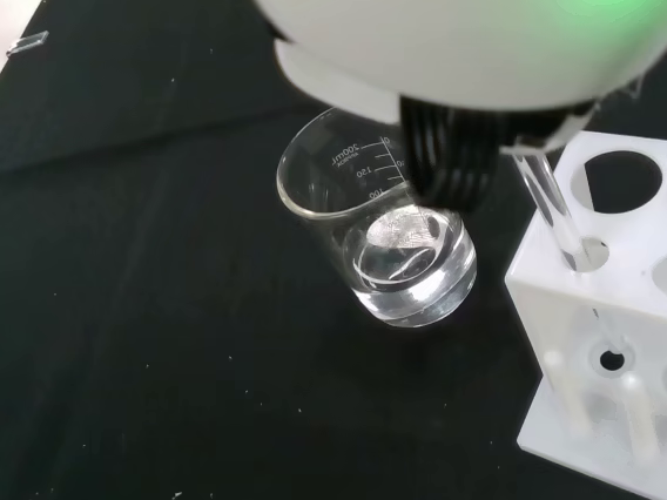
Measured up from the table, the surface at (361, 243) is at 0.06 meters.
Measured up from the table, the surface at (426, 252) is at 0.04 meters.
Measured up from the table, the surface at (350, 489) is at 0.00 meters.
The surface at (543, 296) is 0.08 meters above the table.
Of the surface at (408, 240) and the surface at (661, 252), the surface at (661, 252) is higher.
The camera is 0.30 meters above the table.
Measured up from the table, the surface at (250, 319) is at 0.00 meters.
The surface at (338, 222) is 0.09 meters above the table.
